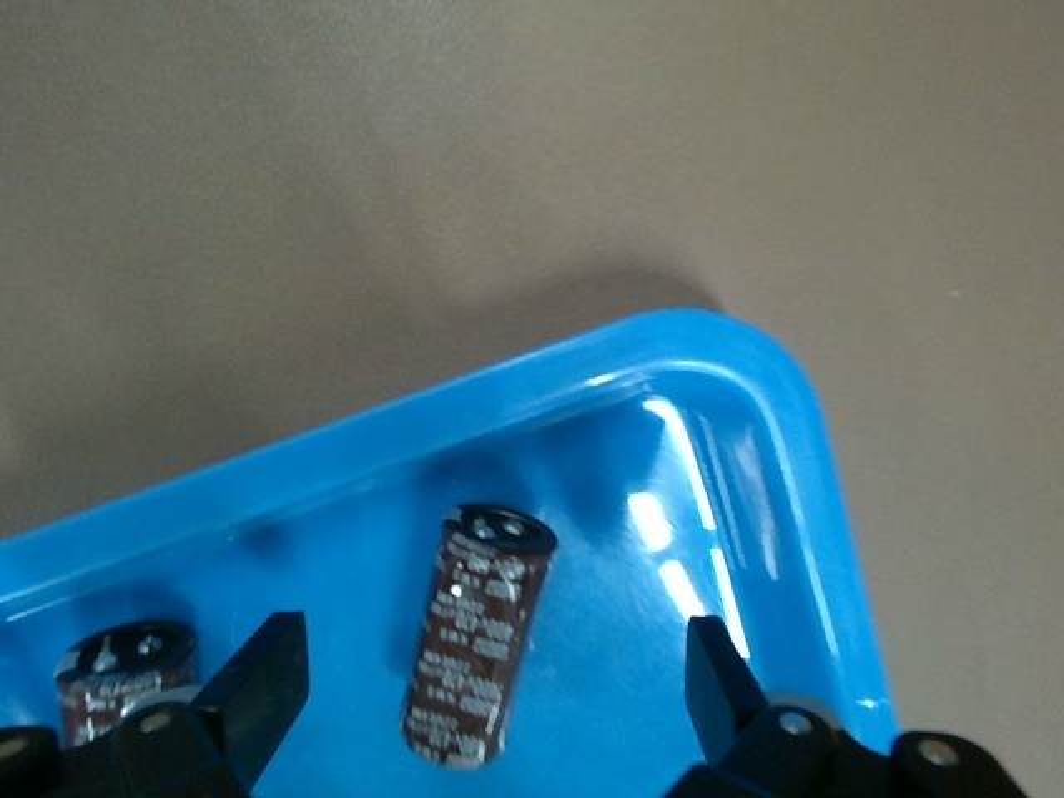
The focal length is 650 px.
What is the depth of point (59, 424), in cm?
16.3
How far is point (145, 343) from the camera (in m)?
0.161
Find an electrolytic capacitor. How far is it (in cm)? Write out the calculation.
Position in the image: (476, 637)
Edges: (440, 765), (506, 510)
Size in pixels = √((506 - 440)² + (765 - 510)²) = 263 px
True size ≈ 6.5 cm
Depth = focal length · true size / size in pixels = 650 · 6.5 / 263 = 16.1 cm
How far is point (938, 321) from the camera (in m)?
0.177
